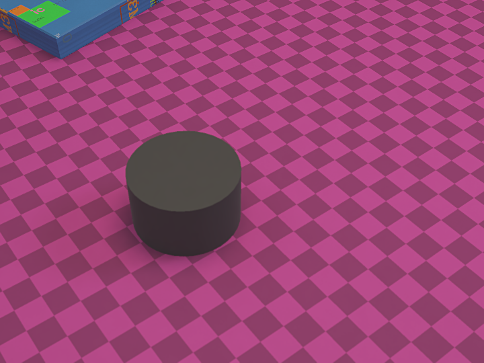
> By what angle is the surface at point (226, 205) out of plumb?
0°
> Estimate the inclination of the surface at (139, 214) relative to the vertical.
0°
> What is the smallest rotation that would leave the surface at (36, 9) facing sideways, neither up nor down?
90°
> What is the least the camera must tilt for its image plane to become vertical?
45°
